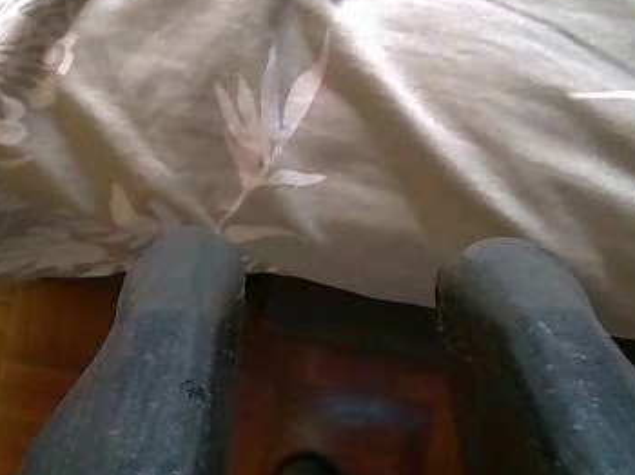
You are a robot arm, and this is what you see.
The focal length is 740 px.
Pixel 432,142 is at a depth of 27.7 cm.
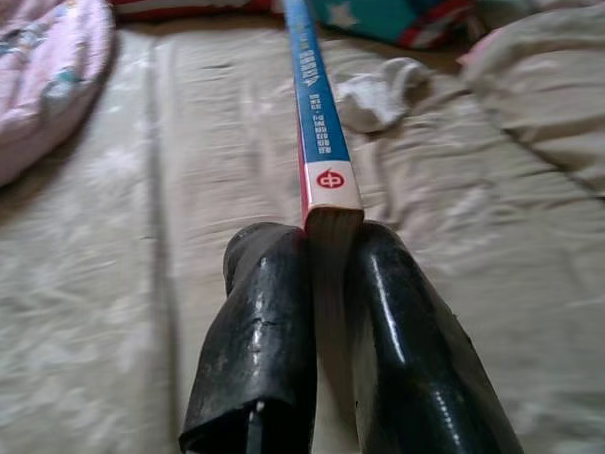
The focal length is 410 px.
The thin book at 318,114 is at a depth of 10.6 cm.
